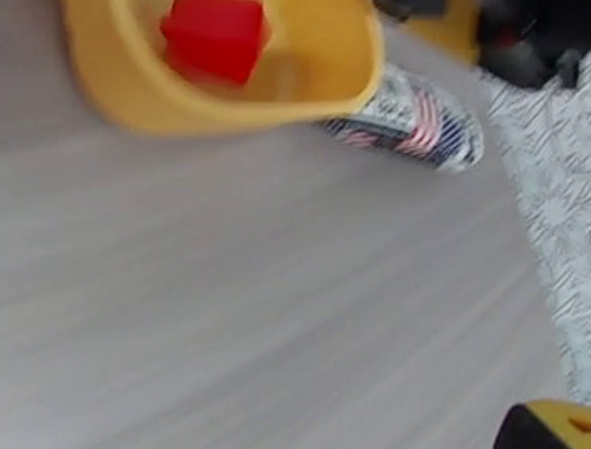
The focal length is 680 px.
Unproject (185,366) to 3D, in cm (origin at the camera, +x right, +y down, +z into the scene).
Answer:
(-4.9, 6.7, 31.0)

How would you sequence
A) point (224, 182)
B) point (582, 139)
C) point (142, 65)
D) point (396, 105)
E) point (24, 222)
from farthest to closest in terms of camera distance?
point (582, 139), point (396, 105), point (224, 182), point (24, 222), point (142, 65)

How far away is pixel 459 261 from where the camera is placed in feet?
1.608

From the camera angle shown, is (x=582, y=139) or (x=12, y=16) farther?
(x=582, y=139)

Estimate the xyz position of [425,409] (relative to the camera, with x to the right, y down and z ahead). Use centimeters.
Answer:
(8.9, 12.3, 43.0)

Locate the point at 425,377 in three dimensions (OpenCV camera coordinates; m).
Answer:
(0.089, 0.102, 0.437)

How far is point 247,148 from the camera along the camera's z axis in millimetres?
365

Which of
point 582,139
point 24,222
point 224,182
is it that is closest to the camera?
point 24,222

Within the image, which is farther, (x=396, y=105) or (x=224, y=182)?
(x=396, y=105)

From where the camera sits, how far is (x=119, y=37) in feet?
0.803

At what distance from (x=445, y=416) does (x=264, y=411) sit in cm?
16.4

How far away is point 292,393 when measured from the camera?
353 mm

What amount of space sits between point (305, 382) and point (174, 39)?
0.626 ft

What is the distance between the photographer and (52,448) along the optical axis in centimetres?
25.5

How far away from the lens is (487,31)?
20.9cm

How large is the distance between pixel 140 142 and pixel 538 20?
0.640ft

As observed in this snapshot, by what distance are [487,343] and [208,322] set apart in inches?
10.16

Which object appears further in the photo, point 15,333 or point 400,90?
point 400,90

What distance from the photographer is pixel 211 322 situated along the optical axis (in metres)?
0.326

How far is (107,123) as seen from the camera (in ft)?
1.002

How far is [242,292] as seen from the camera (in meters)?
0.343

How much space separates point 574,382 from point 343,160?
391mm

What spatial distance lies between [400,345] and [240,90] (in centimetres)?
19.0
